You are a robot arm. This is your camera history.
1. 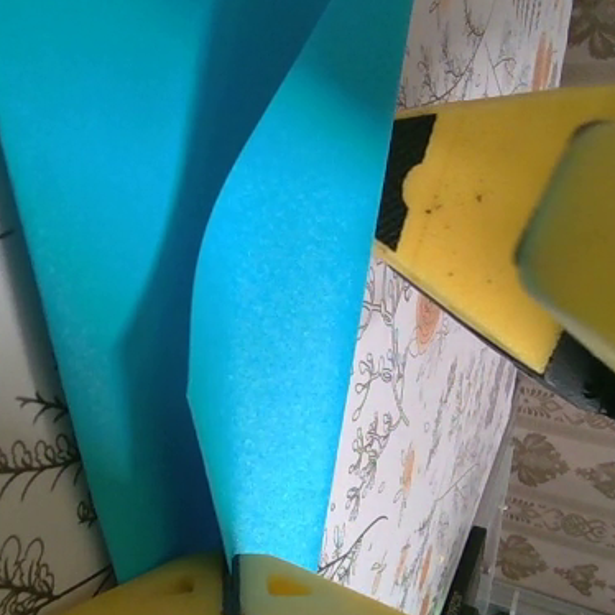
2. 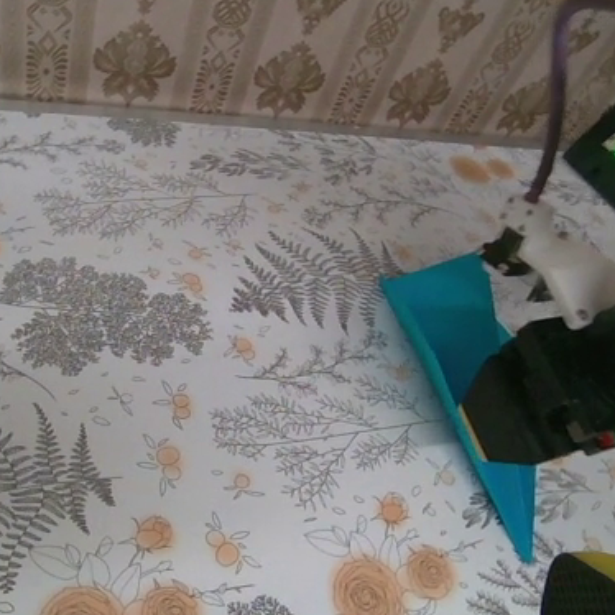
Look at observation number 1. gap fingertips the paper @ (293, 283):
4 centimeters
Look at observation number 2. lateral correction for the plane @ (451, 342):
right
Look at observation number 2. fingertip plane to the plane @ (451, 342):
32 centimeters
